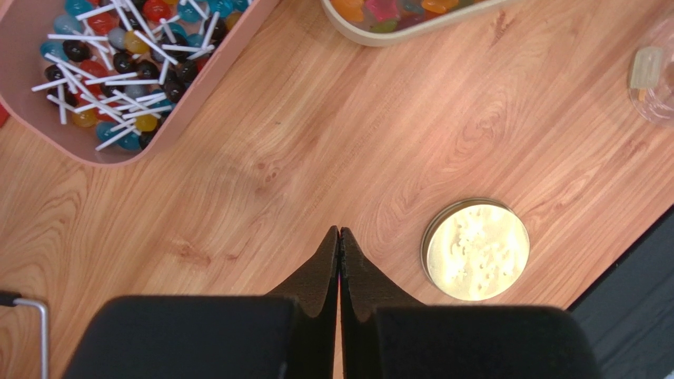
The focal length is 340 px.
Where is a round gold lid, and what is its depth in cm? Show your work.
Pixel: (476, 237)
Opposite edges: (438, 286), (512, 212)
Span in pixels = sqrt((512 - 438)^2 + (286 - 212)^2) = 105 px
True span ≈ 8.1 cm
Distance = focal length * true span / span in pixels = 340 * 8.1 / 105 = 26.2 cm
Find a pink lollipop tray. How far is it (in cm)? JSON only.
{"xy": [24, 77], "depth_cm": 20.8}
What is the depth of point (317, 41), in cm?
23.4
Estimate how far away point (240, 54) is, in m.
0.23
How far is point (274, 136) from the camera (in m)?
0.25
